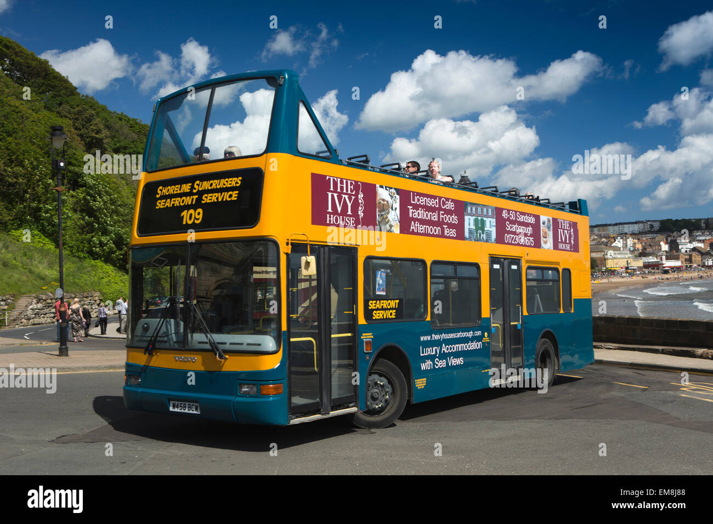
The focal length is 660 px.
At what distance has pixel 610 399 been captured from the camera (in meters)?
12.0

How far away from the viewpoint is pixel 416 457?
7488mm

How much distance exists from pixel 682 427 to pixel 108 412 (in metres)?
8.64

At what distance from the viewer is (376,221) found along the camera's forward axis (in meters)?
9.49

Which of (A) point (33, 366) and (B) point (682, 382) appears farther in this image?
(A) point (33, 366)

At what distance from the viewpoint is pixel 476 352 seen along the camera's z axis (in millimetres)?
11383

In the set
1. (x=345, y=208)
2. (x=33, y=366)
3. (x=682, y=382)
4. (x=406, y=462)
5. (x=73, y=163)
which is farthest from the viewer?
(x=73, y=163)

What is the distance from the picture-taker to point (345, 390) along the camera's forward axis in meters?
8.62

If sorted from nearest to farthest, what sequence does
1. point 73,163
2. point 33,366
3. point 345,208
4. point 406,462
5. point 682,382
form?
point 406,462
point 345,208
point 682,382
point 33,366
point 73,163

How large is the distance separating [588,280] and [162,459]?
11.5 meters

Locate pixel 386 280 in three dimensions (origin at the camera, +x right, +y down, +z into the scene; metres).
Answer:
(0.43, 0.27, 9.48)

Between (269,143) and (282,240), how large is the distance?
3.92 feet

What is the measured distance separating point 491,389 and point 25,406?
880 cm

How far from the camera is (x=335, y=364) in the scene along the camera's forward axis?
27.8ft

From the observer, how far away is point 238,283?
25.5ft

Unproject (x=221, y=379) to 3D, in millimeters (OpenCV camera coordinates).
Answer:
(-1580, 1380, 7785)

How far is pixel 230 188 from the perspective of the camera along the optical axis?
8094mm

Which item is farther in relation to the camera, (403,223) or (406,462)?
(403,223)

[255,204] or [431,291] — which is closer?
[255,204]

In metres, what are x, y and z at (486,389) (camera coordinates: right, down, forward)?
(2.76, 2.71, 14.05)

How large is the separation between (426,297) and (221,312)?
11.8 ft

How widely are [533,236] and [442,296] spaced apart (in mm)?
3819

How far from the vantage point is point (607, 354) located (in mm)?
19547
